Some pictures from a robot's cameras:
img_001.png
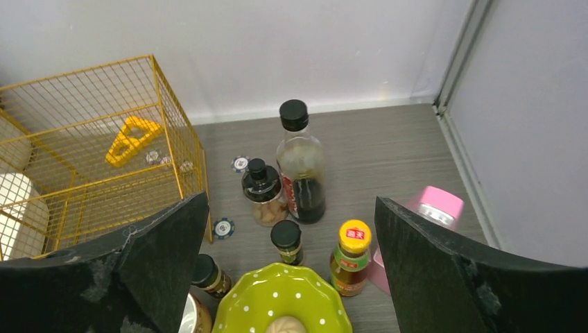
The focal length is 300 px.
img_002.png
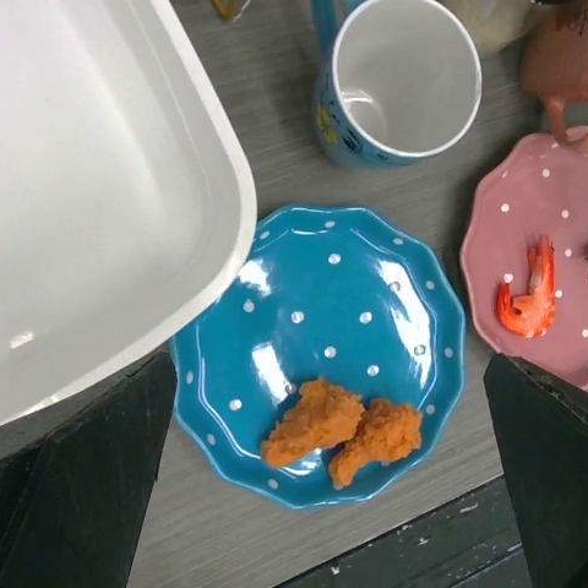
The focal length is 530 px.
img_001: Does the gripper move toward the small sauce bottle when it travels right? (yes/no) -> No.
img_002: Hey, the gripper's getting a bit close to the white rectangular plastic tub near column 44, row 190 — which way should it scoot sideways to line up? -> left
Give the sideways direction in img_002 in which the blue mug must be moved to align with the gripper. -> left
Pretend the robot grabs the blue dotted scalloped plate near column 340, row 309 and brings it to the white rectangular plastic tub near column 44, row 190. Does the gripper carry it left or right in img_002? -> left
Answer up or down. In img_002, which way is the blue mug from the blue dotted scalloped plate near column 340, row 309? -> up
